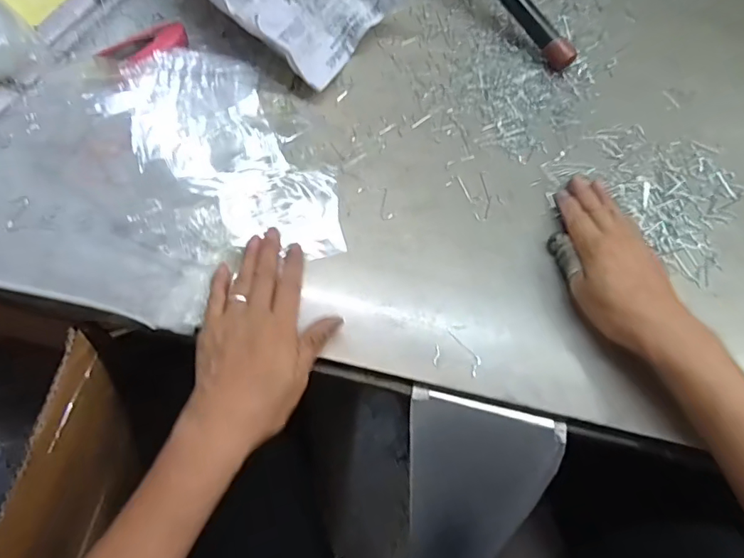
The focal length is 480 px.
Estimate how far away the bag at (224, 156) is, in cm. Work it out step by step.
Edges: (121, 67), (346, 249)
Actual size ~ 27.7 cm
Apparent size = sqrt((346 - 121)**2 + (249 - 67)**2) = 289 px
Depth = focal length * actual size / apparent size = 480 * 27.7 / 289 = 46.0 cm
